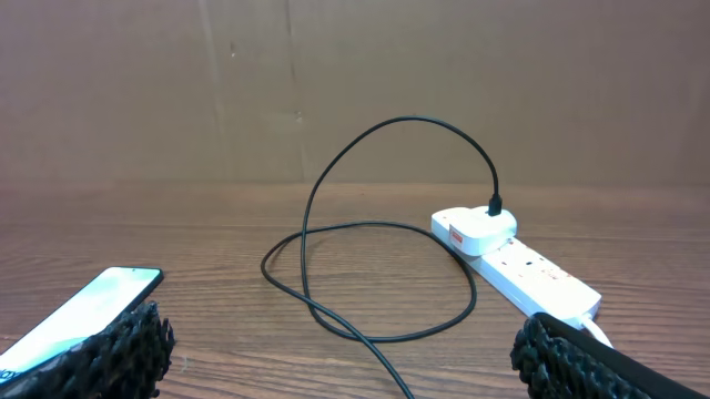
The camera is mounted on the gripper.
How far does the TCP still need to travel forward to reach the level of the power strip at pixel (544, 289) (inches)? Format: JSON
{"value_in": 7.7}
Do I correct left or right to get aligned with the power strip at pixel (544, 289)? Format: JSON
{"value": "right"}
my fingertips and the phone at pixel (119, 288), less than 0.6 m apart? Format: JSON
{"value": true}
